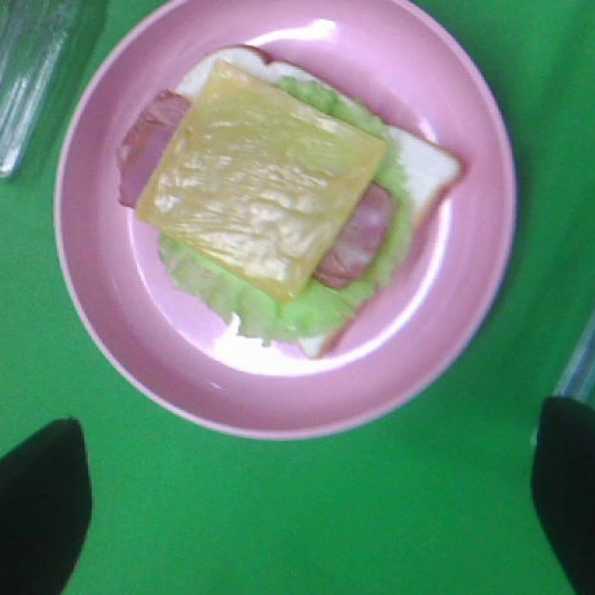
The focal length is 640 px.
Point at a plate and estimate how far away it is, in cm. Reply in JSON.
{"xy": [380, 51], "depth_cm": 29.1}
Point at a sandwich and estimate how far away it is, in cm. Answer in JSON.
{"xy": [286, 199], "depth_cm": 28.2}
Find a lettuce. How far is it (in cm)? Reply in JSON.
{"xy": [320, 309], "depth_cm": 28.3}
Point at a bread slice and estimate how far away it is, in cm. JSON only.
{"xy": [432, 168], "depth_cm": 27.2}
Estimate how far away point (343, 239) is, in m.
0.28
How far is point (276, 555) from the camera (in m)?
0.33
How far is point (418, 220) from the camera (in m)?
0.28
